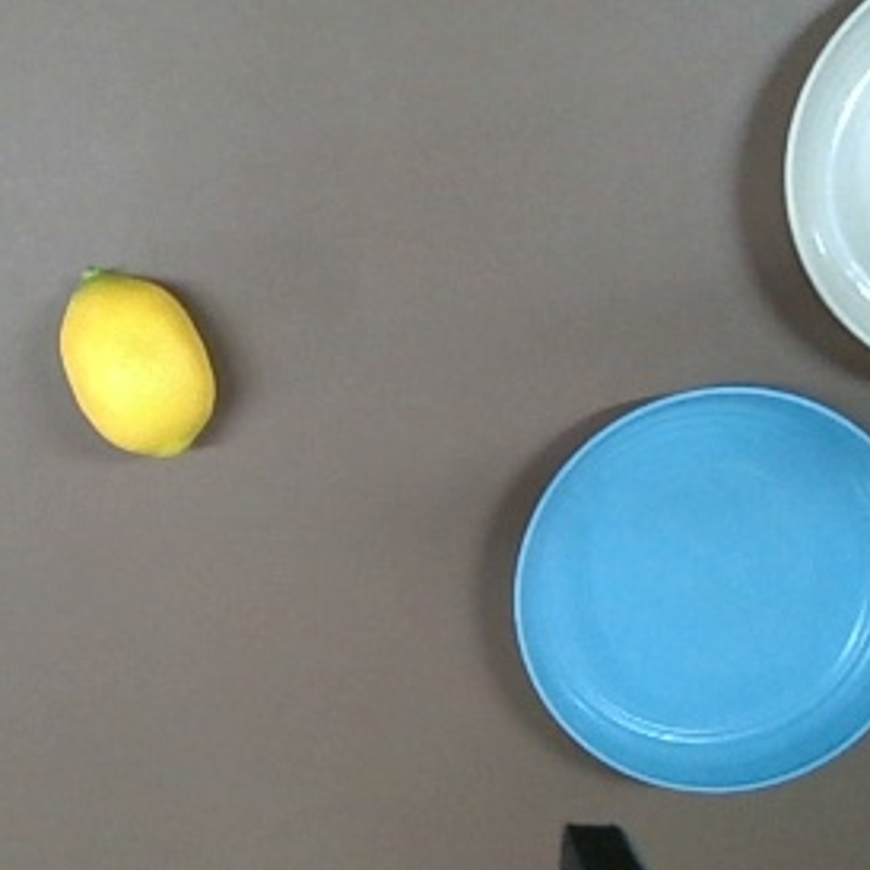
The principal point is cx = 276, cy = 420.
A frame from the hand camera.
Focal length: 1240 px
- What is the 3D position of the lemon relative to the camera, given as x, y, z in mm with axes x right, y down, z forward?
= (-62, -26, 542)
